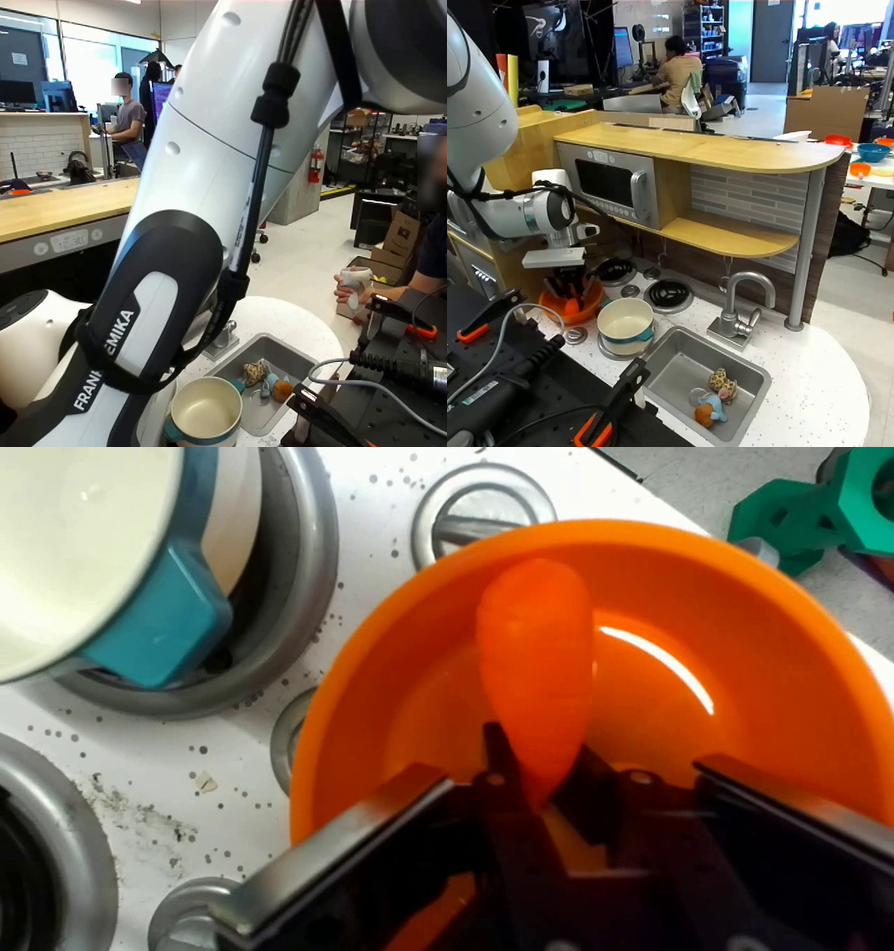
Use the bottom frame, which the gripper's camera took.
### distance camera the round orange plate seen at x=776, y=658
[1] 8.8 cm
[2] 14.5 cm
2

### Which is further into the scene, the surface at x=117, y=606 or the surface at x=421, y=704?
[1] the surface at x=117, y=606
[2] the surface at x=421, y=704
2

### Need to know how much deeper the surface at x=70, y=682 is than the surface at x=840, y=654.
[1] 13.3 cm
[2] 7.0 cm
2

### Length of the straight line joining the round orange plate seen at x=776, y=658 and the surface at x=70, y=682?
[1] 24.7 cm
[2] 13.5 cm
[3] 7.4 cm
1

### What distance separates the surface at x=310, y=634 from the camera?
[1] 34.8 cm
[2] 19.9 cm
2

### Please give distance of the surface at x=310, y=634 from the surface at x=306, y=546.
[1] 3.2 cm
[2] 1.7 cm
1

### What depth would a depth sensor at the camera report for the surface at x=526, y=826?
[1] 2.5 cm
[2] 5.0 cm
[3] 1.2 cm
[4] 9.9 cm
4

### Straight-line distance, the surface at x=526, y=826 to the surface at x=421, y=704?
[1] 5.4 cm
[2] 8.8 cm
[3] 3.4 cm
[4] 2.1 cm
2

